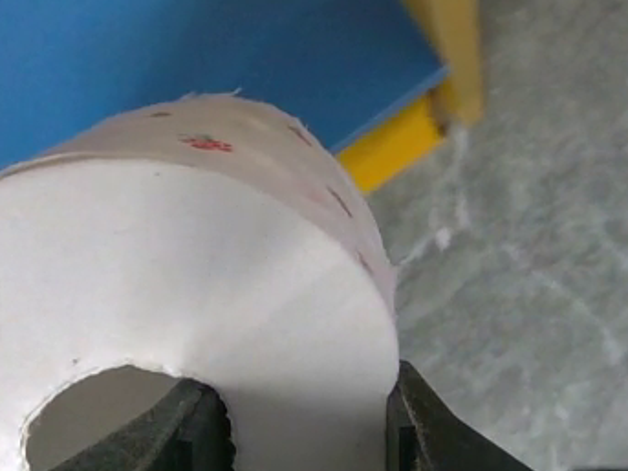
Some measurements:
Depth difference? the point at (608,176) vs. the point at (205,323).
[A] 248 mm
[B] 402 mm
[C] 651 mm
A
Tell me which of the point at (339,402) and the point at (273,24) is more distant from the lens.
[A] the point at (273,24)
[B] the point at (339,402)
A
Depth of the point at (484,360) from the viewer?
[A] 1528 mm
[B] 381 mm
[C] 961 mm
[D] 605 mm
B
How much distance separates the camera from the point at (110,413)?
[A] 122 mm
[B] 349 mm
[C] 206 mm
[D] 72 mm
A
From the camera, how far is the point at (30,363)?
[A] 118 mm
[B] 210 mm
A
